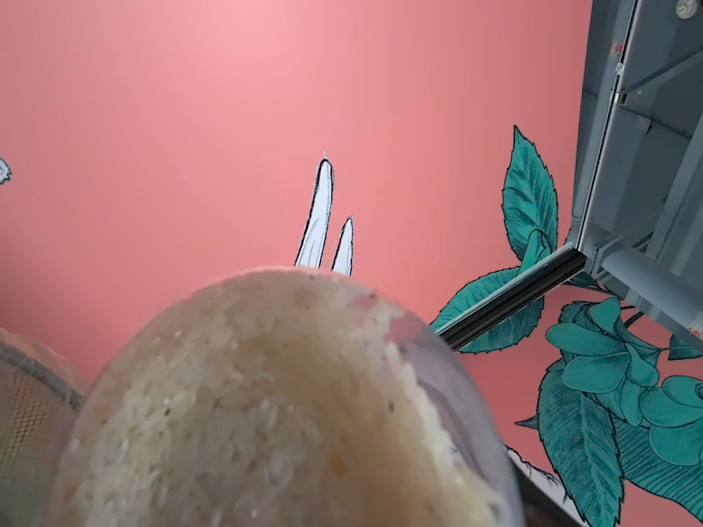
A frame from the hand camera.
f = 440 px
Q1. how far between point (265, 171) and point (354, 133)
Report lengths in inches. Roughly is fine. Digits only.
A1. 4

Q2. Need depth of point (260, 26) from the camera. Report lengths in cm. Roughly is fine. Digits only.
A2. 39

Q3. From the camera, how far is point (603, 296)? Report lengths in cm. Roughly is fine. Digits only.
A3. 86

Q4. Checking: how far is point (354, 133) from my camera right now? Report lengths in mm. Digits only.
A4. 515

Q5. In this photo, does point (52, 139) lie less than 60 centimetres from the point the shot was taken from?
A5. yes

